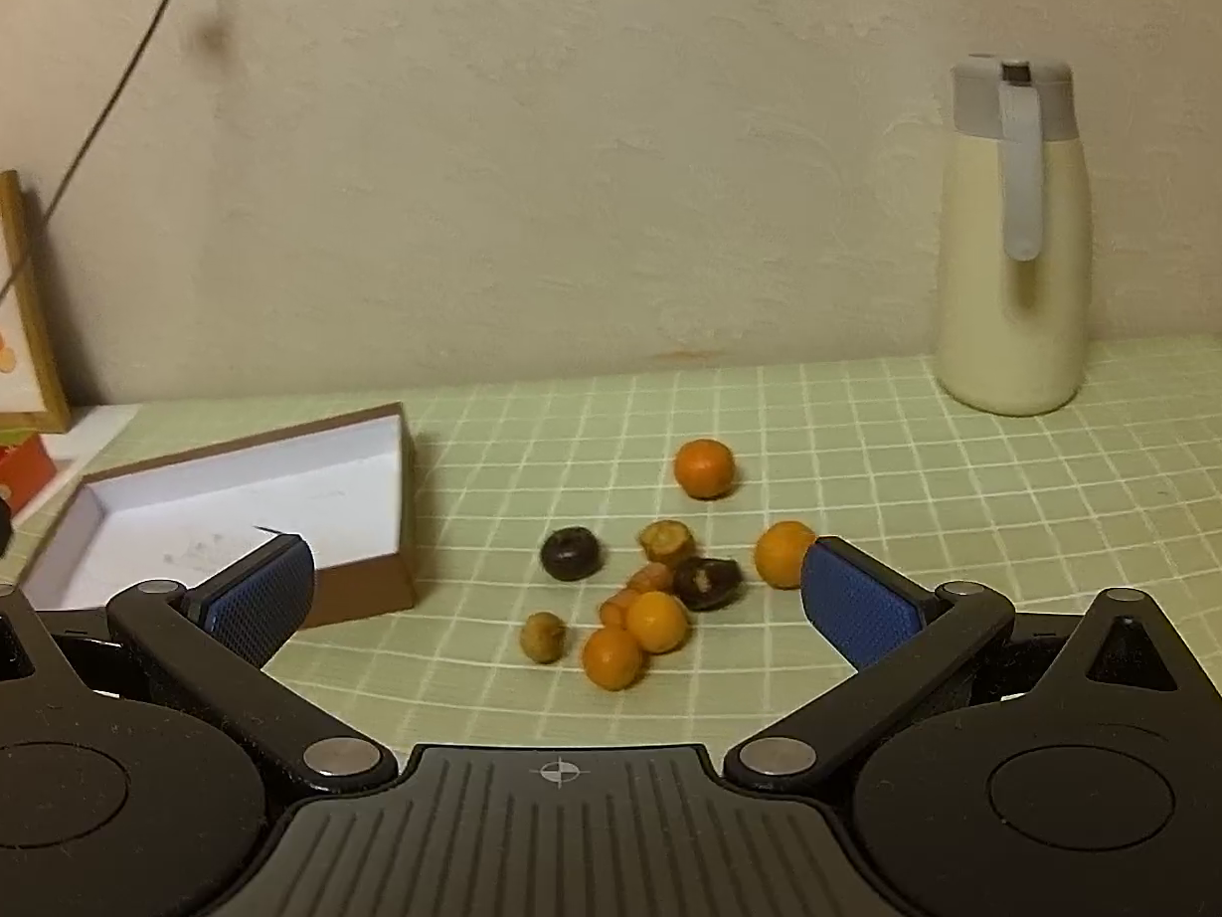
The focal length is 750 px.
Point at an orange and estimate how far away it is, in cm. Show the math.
Pixel: (707, 472)
Opposite edges: (673, 469), (735, 469)
Size in pixels = 735 − 673 = 62 px
Physical size ≈ 4.2 cm
Depth = focal length × physical size ÷ size in pixels = 750 × 4.2 ÷ 62 = 50.8 cm
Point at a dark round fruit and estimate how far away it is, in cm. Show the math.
Pixel: (569, 553)
Opposite edges: (540, 553), (602, 553)
Size in pixels = 602 − 540 = 62 px
Physical size ≈ 3.9 cm
Depth = focal length × physical size ÷ size in pixels = 750 × 3.9 ÷ 62 = 47.2 cm
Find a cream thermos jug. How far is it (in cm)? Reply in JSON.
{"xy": [1016, 194], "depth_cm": 40.7}
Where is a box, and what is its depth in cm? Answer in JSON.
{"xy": [331, 481], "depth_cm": 60.7}
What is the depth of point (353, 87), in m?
0.646
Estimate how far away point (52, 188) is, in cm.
75.8
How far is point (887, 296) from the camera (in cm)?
63.4
